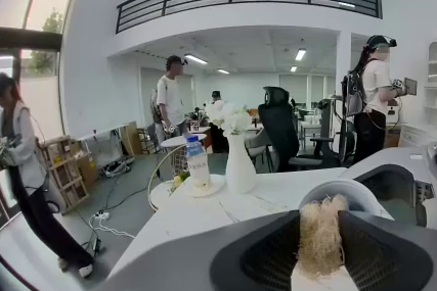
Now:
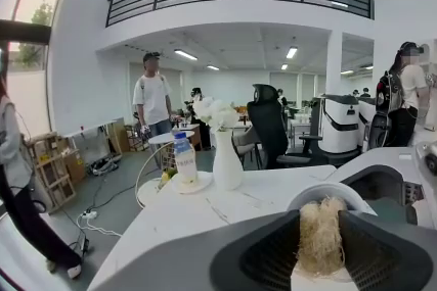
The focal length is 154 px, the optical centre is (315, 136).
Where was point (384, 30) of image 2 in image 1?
[393, 29]
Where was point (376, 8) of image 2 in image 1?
[383, 7]
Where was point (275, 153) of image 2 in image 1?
[287, 155]
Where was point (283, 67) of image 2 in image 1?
[293, 69]
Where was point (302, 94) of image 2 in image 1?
[312, 95]
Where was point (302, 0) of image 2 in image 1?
[309, 2]
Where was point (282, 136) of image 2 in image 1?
[293, 138]
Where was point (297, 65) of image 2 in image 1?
[306, 67]
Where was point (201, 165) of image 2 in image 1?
[213, 168]
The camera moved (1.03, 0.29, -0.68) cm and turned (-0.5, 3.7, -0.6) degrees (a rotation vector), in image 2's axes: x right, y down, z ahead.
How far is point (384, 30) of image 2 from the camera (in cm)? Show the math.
In image 1: (393, 29)
Lens distortion: too large to triangulate
Estimated depth ≈ 249.0 cm
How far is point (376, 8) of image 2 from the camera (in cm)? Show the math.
In image 1: (383, 7)
Lens distortion: too large to triangulate
Estimated depth ≈ 261.5 cm
